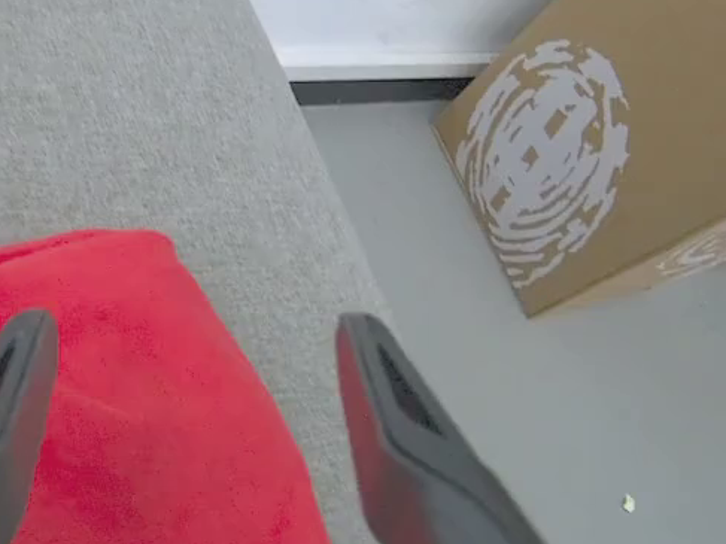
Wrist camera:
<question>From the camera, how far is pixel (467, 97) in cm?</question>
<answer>around 81.4 cm</answer>
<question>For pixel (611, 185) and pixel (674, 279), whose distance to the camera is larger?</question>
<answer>pixel (674, 279)</answer>
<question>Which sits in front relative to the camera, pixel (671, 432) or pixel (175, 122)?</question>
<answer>pixel (175, 122)</answer>
